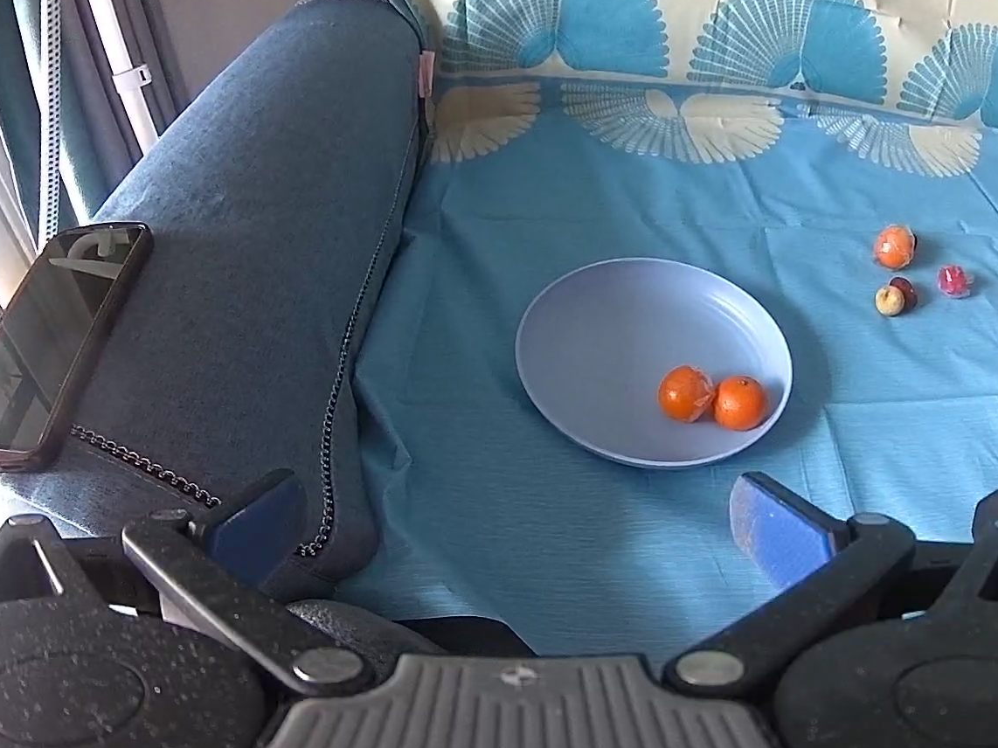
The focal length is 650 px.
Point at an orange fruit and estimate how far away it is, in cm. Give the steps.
Pixel: (683, 392)
Edge pixels: (667, 415), (703, 372)
Size in the image = √((703 − 667)² + (415 − 372)²) = 56 px
Physical size ≈ 3.7 cm
Depth = focal length × physical size ÷ size in the image = 650 × 3.7 ÷ 56 = 42.9 cm
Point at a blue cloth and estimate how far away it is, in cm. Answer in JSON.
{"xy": [941, 405], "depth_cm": 42.7}
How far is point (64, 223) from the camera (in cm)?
69.3
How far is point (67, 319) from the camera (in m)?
0.272
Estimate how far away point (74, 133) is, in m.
0.705
